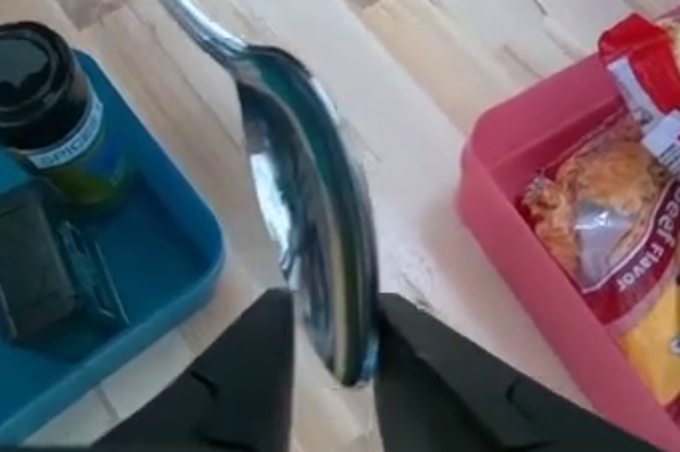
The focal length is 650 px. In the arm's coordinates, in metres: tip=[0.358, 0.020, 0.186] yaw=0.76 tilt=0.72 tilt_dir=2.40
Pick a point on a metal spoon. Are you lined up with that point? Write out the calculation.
Metal spoon: pixel (316, 245)
Spot straight below the gripper: (336, 317)
Gap right in the picture ≈ -0.003 m
Gap up in the picture ≈ 0.011 m
Picture right, in the arm's axes = (cos(yaw), sin(yaw)) = (cos(0.76), sin(0.76)) = (0.725, 0.689)
Picture up, in the arm's axes = (-sin(yaw), cos(yaw)) = (-0.689, 0.725)
Move = gap right × picture right + gap up × picture up = -0.003 × (0.725, 0.689) + 0.011 × (-0.689, 0.725) = (-0.010, 0.006) m
Target = tip + move = (0.358, 0.020) + (-0.010, 0.006) = (0.348, 0.026) m
Distance to move = √((-0.010)² + 0.006²) = 0.012 m
Lined up (within 0.02 m)? 0.012 < 0.02, so yes
